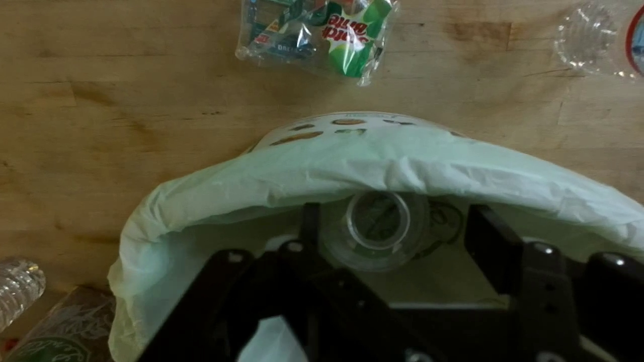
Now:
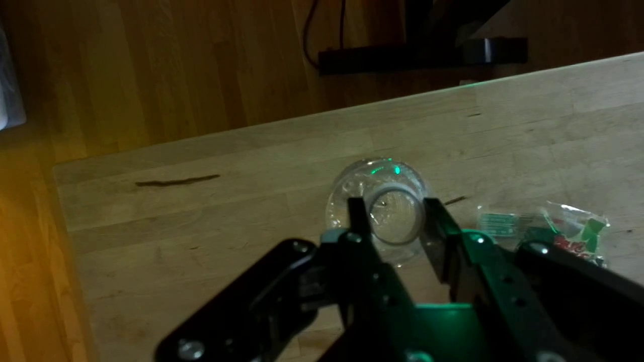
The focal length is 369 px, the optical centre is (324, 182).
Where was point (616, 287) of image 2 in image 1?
on the gripper
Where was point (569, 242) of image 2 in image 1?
[348, 21]
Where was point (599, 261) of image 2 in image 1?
[380, 49]
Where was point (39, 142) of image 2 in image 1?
out of view
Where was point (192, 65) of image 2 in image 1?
out of view
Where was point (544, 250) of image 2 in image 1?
on the gripper
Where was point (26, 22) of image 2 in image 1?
out of view
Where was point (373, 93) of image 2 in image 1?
out of view
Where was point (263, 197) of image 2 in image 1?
out of view
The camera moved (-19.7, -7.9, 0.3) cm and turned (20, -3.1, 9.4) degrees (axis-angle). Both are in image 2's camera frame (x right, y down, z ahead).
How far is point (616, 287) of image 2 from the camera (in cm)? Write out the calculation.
Same point in image 1: it moves with the camera, so can't triangulate
Depth by eye ≈ 10.0 cm
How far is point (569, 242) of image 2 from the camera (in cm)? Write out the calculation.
Same point in image 1: (348, 21)
Lens distortion: small
Corrected for the turn = (348, 21) rotated by (-20, 3.1, -9.4) degrees = (351, 155)
Parallax in x = 351 - 569 = -218 px
Pixels from centre = 351 - 324 = 27 px
Depth = (focal length × move right - pixels from centre × move ahead) / parallax = (369 × (-19.7) - 27 × 0.3) / (-218) = (-7269.3 - 8.1) / (-218) = -7277.4 / (-218) = 33.4 cm
